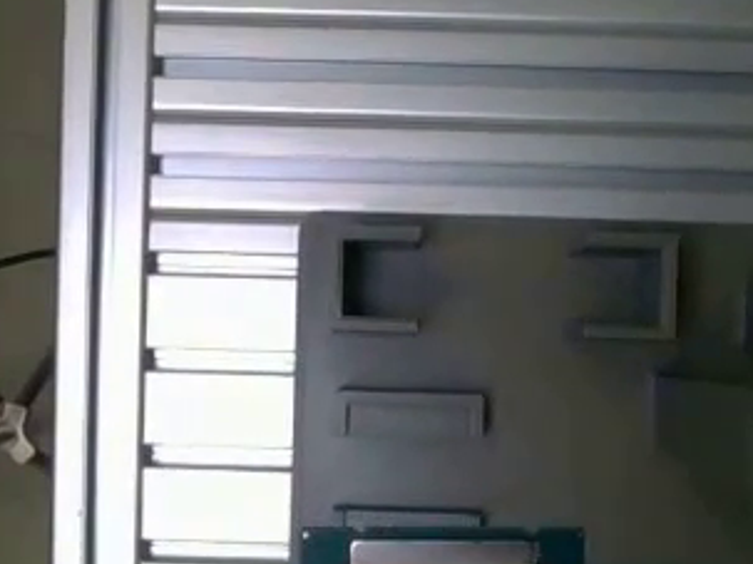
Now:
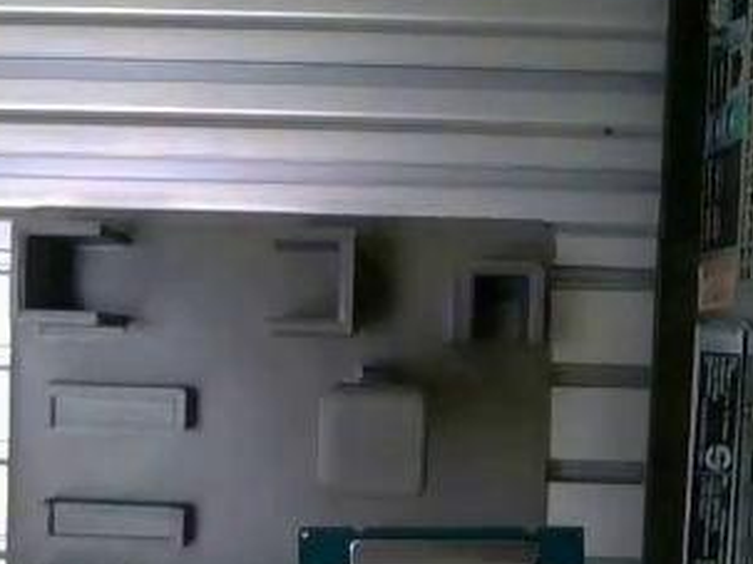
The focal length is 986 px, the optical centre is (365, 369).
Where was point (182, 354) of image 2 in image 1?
[478, 359]
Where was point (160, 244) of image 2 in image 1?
[453, 249]
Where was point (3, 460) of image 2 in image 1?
[285, 468]
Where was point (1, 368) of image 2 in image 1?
[283, 375]
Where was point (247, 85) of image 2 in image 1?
[534, 89]
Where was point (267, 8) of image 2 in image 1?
[554, 12]
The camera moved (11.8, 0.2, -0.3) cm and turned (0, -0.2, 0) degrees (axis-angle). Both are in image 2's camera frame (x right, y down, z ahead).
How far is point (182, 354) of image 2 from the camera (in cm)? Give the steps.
Match in image 1: (478, 359)
Lens distortion: small
With the camera's turn undone = (478, 359) rotated by (0, 0.2, 0) degrees = (481, 359)
Disparity in x = 481 − 182 = 299 px
Pixels from centre = 481 − 365 = 116 px
Depth = (focal length × move right − pixels from centre × move ahead) / disparity = (986 × 11.8 − 116 × (-0.3)) / 299 = (11634.8 − (-34.8)) / 299 = 11669.6 / 299 = 39.0 cm
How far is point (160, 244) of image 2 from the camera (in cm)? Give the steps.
Match in image 1: (453, 249)
Lens distortion: small
With the camera's turn undone = (453, 249) rotated by (0, 0.2, 0) degrees = (456, 249)
Disparity in x = 456 − 160 = 296 px
Pixels from centre = 456 − 365 = 91 px
Depth = (focal length × move right − pixels from centre × move ahead) / disparity = (986 × 11.8 − 91 × (-0.3)) / 296 = (11634.8 − (-27.3)) / 296 = 11662.1 / 296 = 39.4 cm
